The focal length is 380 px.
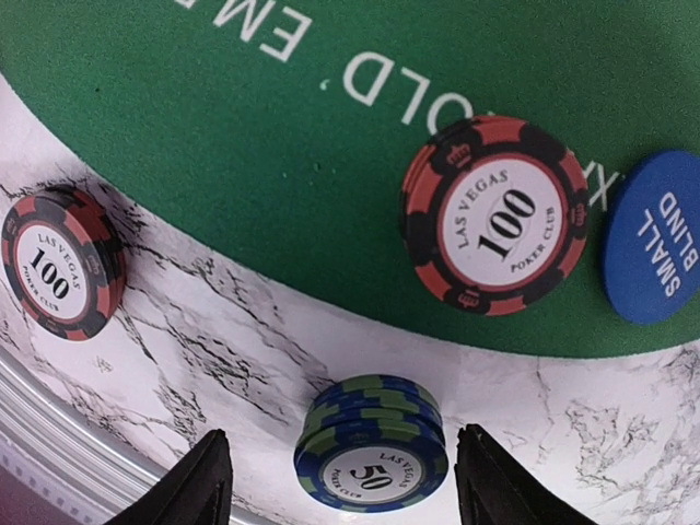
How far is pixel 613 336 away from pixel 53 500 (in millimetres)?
299

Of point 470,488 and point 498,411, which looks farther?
point 498,411

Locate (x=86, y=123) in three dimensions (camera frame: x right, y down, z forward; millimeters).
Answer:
(-60, -32, 71)

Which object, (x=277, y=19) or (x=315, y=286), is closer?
(x=277, y=19)

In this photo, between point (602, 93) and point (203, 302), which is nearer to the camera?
point (602, 93)

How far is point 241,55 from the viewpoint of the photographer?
0.217ft

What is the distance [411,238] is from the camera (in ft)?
0.228

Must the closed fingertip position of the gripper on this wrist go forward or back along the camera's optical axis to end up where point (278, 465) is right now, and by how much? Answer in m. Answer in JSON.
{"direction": "forward", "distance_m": 0.022}

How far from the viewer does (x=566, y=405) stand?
0.103 m

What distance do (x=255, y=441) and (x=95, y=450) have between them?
83 millimetres

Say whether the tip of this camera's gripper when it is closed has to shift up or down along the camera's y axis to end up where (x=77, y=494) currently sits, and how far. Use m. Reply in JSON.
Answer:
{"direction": "down", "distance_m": 0.079}

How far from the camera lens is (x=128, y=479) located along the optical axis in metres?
0.131

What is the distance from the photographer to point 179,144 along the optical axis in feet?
0.240

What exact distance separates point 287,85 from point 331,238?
0.109 ft

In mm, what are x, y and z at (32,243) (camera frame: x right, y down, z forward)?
(-76, -4, 72)

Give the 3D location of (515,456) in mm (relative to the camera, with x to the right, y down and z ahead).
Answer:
(62, 70, 113)

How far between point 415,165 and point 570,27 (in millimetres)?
49

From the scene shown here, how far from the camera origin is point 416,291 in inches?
3.33

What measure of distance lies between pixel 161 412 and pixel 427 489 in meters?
0.086

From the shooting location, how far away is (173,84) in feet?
0.224

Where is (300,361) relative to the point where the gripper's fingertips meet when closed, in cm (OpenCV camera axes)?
(-1.2, -2.5, 0.3)

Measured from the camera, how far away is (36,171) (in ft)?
0.255

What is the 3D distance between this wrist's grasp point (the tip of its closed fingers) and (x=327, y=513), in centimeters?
6.0

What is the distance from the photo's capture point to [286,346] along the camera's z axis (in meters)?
0.095

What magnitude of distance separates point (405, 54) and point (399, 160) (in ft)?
0.071
